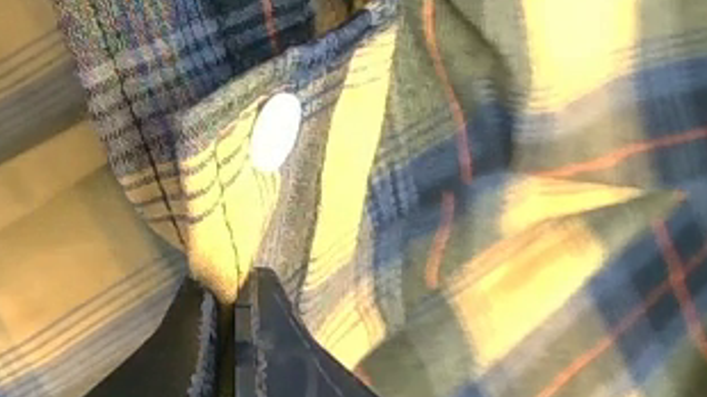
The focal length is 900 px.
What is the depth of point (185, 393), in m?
0.091
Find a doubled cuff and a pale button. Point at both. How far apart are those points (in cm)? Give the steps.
Doubled cuff: at (188, 55), depth ≈ 13.7 cm
Pale button: at (274, 133), depth ≈ 15.1 cm
Gap across the image ≈ 1.8 cm
Depth gap = 15.1 - 13.7 = 1.4 cm
Straight-line distance = √(gap across the image² + depth gap²) = √(1.8² + 1.4²) = 2.3 cm
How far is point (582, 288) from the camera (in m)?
0.323
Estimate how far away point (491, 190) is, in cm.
28.8
